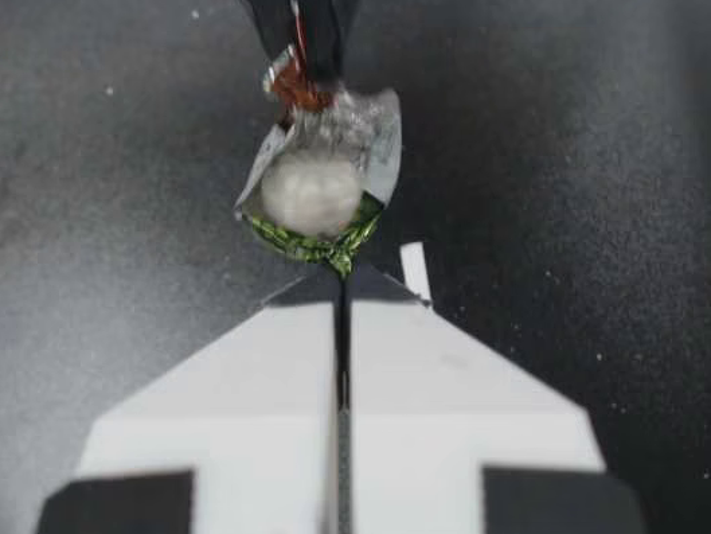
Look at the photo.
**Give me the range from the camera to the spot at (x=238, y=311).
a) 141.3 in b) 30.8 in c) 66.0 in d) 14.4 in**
d

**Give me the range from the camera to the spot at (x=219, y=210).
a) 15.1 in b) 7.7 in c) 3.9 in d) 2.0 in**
a

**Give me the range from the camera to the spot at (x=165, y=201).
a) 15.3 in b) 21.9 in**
a

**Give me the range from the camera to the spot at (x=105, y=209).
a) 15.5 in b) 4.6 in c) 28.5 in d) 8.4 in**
a

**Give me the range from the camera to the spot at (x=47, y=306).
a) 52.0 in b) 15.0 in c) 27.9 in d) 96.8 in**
b

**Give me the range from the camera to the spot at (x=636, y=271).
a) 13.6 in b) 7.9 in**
a

